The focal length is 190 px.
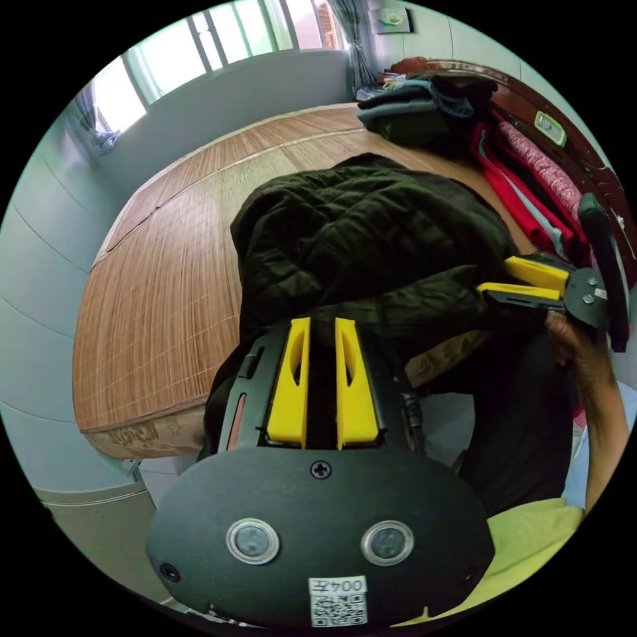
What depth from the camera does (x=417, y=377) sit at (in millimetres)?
254

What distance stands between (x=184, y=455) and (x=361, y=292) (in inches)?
18.07

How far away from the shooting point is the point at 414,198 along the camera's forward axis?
194 millimetres

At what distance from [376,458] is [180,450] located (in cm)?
42.5

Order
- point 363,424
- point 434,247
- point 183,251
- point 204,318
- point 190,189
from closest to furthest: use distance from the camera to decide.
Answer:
1. point 363,424
2. point 434,247
3. point 204,318
4. point 183,251
5. point 190,189

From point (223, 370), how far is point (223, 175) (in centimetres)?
66.0

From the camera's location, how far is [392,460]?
0.047m

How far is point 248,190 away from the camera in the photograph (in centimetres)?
39.7

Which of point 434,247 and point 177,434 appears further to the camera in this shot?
point 177,434

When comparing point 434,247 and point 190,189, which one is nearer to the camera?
point 434,247

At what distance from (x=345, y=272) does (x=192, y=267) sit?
324 mm

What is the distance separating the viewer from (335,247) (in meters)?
0.211

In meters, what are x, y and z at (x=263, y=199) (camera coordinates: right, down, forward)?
(-0.090, -0.198, 0.250)

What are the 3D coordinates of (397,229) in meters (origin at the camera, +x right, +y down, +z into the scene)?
(0.094, -0.115, 0.200)

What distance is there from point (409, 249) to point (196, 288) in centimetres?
35.7

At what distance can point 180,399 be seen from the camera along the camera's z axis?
0.234 m

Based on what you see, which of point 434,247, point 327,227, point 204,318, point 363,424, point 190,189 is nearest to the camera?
point 363,424

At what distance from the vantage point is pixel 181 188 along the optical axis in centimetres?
50.4

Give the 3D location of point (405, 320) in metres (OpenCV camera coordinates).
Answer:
(0.087, -0.004, 0.180)

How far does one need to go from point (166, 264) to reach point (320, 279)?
0.406 meters

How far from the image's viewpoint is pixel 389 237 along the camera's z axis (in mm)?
200

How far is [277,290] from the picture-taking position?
0.708ft

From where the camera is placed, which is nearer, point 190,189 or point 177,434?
point 177,434
